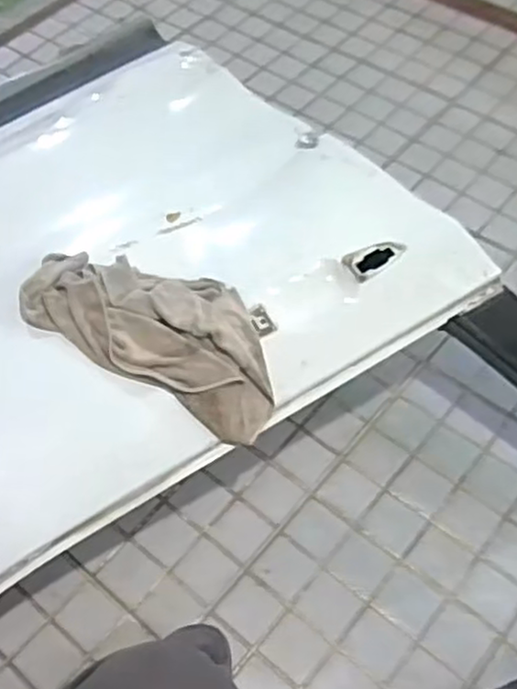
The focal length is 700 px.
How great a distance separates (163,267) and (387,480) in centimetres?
46.2

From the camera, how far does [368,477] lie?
1.077 m

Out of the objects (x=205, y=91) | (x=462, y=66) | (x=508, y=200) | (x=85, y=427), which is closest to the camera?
(x=85, y=427)

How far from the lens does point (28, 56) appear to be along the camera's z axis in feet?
5.601

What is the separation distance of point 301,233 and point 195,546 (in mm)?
475

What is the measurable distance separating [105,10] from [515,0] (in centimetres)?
108.0

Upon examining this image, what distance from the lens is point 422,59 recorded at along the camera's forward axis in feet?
5.936

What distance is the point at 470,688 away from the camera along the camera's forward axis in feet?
2.978

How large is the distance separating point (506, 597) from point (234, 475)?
40.3cm

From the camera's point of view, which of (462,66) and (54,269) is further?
(462,66)

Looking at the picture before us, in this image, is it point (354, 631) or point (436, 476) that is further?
point (436, 476)

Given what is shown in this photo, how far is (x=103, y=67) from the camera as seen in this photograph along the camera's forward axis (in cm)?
136.9

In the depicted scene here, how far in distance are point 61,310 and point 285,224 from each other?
1.143 ft

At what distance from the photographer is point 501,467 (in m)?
1.125

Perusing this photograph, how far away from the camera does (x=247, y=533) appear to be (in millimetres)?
1006

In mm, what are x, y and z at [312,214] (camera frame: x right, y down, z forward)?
(73, -183, 1045)

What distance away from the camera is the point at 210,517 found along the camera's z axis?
3.345 feet

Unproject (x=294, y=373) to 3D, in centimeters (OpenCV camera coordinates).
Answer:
(4.5, 4.0, 94.0)

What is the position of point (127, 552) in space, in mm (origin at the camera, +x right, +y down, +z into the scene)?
(-189, 301, 976)

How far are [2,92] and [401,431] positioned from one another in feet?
3.297

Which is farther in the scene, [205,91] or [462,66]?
[462,66]

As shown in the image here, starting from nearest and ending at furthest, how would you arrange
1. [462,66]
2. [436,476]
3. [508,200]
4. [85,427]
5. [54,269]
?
[85,427] < [54,269] < [436,476] < [508,200] < [462,66]

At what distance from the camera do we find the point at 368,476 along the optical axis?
1.078m
